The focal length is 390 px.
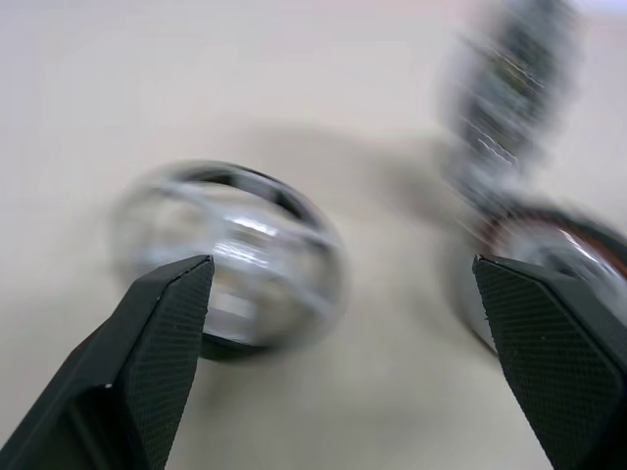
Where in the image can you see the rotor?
[231, 258]

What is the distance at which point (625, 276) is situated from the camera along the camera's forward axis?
170 mm

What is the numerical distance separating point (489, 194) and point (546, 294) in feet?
0.39

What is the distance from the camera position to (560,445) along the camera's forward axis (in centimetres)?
6.8

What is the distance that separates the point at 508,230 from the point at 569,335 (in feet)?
0.40

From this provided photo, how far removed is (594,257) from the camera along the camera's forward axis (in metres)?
0.18

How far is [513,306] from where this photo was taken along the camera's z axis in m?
0.08

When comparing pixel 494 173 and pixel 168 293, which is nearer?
pixel 168 293

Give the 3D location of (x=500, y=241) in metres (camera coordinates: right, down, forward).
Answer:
(0.083, 0.003, 0.171)

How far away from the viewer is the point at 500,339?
0.09 meters

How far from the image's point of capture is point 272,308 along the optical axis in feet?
0.46

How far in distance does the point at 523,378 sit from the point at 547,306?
0.02 m

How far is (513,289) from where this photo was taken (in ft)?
0.28

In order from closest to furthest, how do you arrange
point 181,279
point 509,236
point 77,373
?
point 77,373 < point 181,279 < point 509,236

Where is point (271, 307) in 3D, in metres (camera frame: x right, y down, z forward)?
(-0.015, 0.027, 0.141)

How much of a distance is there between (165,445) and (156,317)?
2.5cm

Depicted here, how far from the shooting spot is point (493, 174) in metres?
0.18

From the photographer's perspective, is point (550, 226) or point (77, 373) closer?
point (77, 373)
